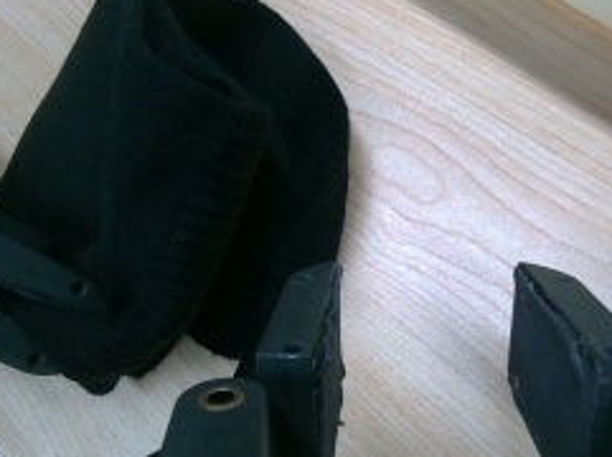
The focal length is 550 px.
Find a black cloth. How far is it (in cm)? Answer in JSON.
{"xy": [176, 173], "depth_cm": 11.1}
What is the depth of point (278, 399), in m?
0.068
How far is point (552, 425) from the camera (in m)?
0.080
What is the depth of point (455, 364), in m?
0.135
